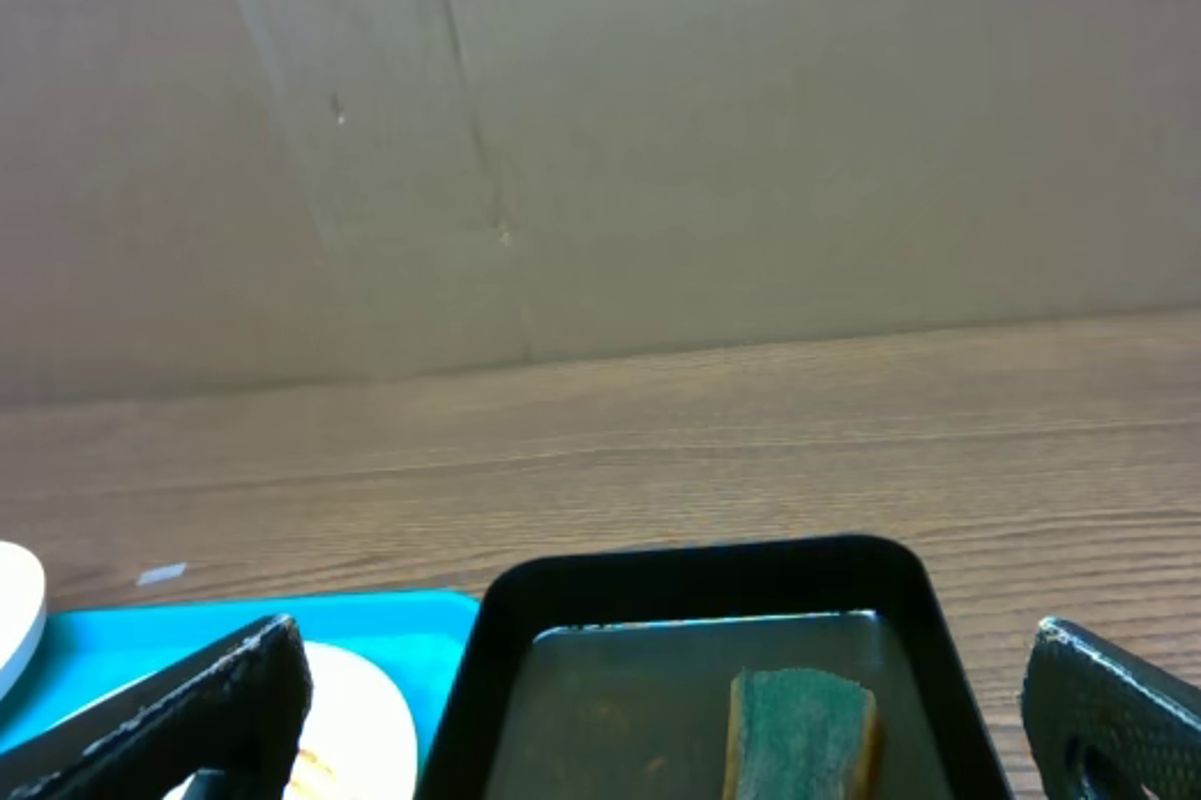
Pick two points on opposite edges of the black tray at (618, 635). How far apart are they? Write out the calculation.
True size ≈ 18.8 cm
Edge pixels: (462, 668), (960, 668)
Size in pixels = 960 - 462 = 498 px
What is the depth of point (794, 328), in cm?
62.4
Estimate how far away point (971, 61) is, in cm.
52.1
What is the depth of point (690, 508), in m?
0.433
